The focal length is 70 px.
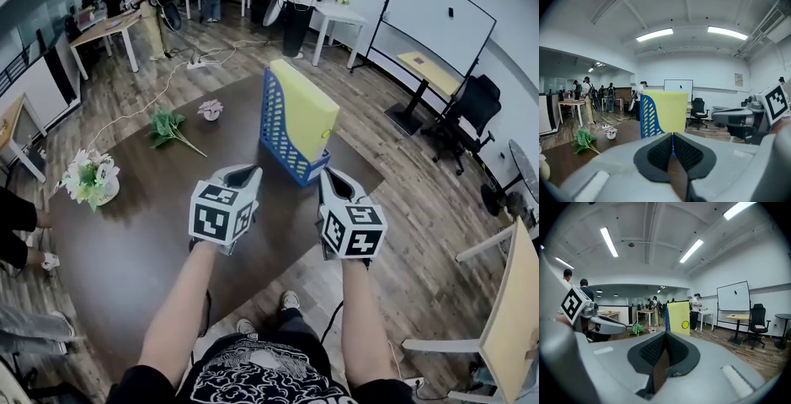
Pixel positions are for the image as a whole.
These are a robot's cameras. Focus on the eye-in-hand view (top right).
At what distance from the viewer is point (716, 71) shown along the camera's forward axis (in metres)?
2.174

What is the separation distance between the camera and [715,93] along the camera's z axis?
2323 millimetres

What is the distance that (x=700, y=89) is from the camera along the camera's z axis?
2.533 metres

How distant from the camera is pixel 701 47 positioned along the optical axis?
6.304 ft

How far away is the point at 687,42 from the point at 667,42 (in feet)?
2.761

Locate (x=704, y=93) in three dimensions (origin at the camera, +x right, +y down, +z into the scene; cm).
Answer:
(161.1, -29.9, 249.2)

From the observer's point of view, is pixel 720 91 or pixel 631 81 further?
pixel 631 81

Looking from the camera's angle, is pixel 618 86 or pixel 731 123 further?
pixel 618 86

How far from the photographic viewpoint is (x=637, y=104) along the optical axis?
93.56 inches

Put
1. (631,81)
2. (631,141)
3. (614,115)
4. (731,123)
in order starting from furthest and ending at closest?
(631,81) > (614,115) > (631,141) > (731,123)

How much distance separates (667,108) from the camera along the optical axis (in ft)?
1.034

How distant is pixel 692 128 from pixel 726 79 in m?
2.432

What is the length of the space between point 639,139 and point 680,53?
11.035 feet

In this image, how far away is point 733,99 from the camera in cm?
203.5

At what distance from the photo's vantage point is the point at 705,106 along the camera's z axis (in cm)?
252.2

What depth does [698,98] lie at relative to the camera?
2.529 meters

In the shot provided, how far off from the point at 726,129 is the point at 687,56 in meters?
3.279

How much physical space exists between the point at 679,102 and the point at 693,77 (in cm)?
267.9

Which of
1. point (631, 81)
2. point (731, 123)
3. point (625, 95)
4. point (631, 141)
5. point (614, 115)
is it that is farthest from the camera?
point (625, 95)

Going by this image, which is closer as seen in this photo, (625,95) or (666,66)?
(666,66)

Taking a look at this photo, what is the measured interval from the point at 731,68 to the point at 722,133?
268.5 centimetres

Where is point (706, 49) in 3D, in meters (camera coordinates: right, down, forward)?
(1.687, -2.139, 2.069)

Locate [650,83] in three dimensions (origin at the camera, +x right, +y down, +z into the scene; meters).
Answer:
(-0.703, -0.834, 3.212)
